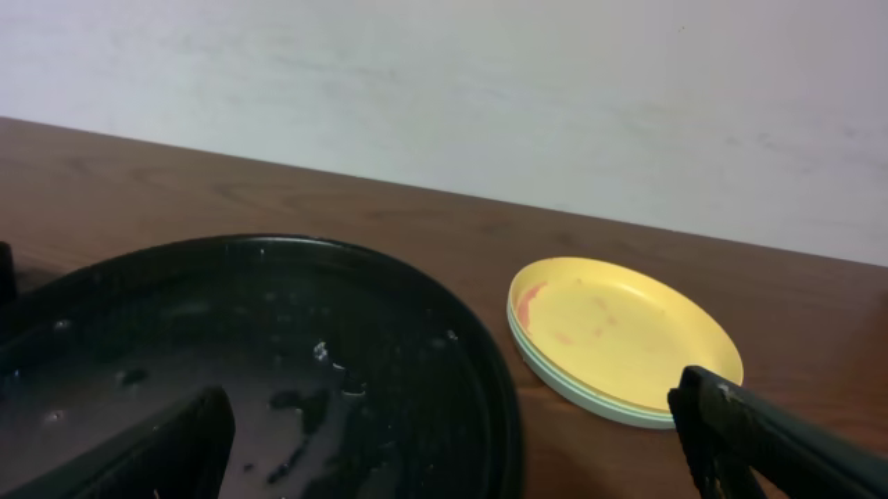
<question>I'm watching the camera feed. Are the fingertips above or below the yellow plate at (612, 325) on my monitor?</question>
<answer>Below.</answer>
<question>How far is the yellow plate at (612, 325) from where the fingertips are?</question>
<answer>Approx. 0.335 meters.</answer>
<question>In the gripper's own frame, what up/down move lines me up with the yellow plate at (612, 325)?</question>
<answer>Down 0.153 meters.</answer>
